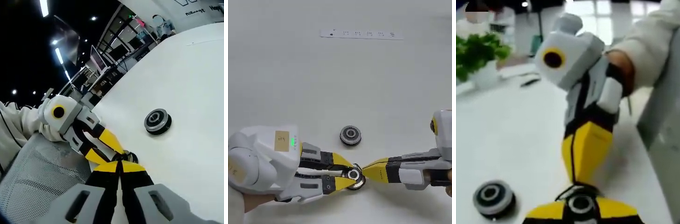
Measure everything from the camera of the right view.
Tell me the distance from the viewpoint to the potted plant at [476, 52].
A: 98.6 in
B: 194.6 in
C: 25.3 in
D: 49.9 in
Answer:
C
I want the one farther from the camera, pixel [579, 101] or the wheel at [580, 206].
A: pixel [579, 101]
B: the wheel at [580, 206]
Answer:
A
How far is the potted plant at [476, 52] to the wheel at [580, 206]?
A: 14.3 in
B: 30.0 in
Answer:
B
please estimate depth for pixel [544, 17]
A: 261.7 in
B: 181.4 in
Answer:
B
Hey, which is nearer the camera, pixel [634, 203] or pixel [572, 17]?
A: pixel [572, 17]
B: pixel [634, 203]
Answer:
B
